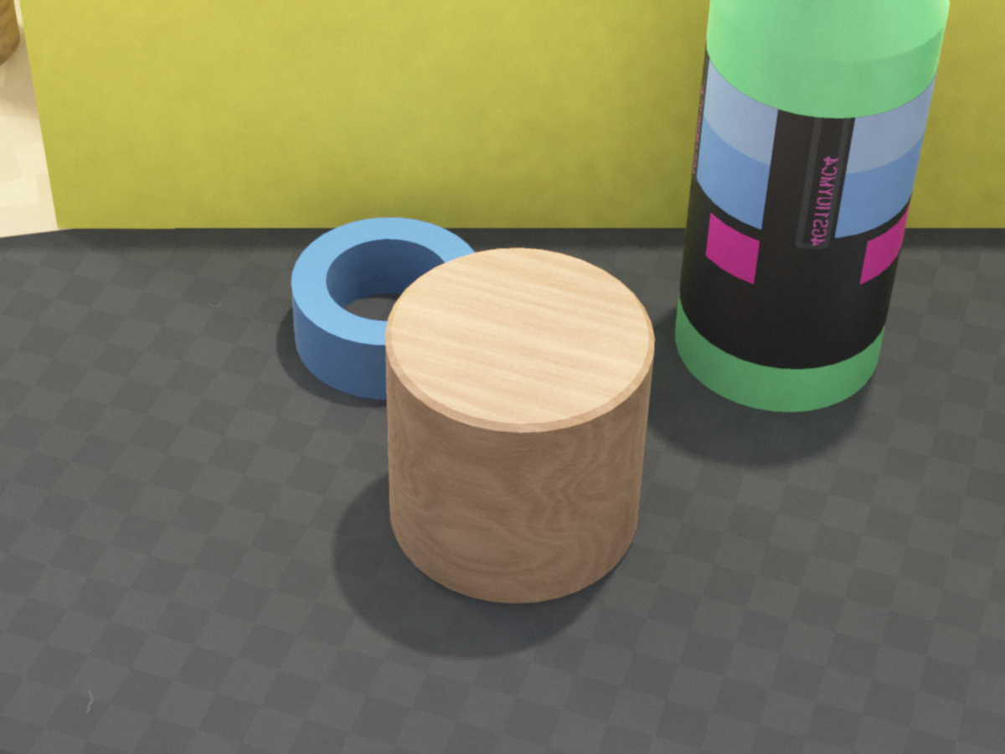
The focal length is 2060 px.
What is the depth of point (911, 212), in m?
0.572
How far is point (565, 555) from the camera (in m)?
0.466
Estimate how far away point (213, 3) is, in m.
0.519
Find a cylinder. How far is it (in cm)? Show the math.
Position in the image: (517, 422)
Endpoints: (519, 248), (519, 602)
Apparent size = 602 − 248 = 354 px
Real size ≈ 8.2 cm
Distance = focal length × real size ÷ apparent size = 2060 × 8.2 ÷ 354 = 47.7 cm
